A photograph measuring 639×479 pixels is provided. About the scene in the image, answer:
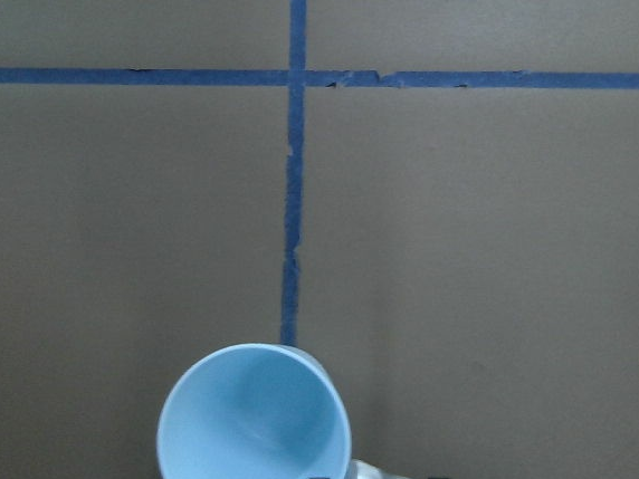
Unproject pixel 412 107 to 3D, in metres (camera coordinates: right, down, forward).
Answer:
(0.054, -0.077, 0.298)

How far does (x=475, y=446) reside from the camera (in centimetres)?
28.0

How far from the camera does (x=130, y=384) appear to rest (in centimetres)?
29.6

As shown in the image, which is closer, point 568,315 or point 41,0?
point 568,315

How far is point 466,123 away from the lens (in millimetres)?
295

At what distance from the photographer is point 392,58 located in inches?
11.87

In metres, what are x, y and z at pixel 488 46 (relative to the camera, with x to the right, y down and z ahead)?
(0.099, -0.113, 0.298)

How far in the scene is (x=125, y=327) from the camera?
0.981 ft

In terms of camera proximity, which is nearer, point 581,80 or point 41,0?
point 581,80

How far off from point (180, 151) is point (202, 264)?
6.8 centimetres

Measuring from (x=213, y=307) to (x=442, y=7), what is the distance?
22.1cm

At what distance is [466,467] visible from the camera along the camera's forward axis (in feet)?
0.916

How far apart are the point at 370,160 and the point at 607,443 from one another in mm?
202

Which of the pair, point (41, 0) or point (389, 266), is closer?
point (389, 266)

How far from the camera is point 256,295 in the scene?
29.5 cm

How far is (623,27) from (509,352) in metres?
0.200

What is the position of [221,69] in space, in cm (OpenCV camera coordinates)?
(-5.8, -10.1, 30.8)

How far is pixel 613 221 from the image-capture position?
0.935 ft

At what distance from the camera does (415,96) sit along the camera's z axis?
0.299m

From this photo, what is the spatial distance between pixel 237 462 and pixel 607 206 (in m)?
0.242

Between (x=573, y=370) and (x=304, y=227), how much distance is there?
0.168 m
